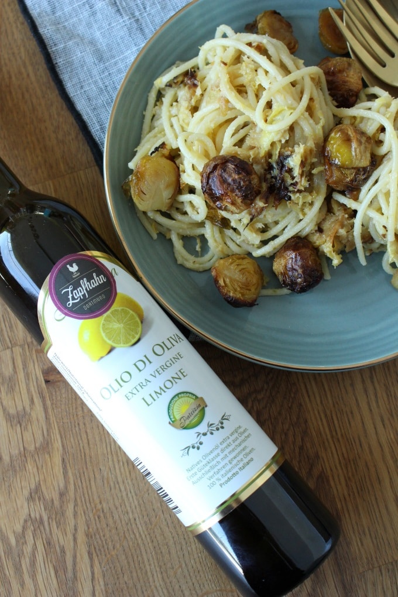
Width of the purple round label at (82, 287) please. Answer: ~1.2 in
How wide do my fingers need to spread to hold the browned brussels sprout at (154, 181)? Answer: ~1.0 in
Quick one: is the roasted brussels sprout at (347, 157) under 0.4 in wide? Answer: no
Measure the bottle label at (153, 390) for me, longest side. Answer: ~5.3 in
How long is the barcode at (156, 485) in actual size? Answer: ~1.3 in
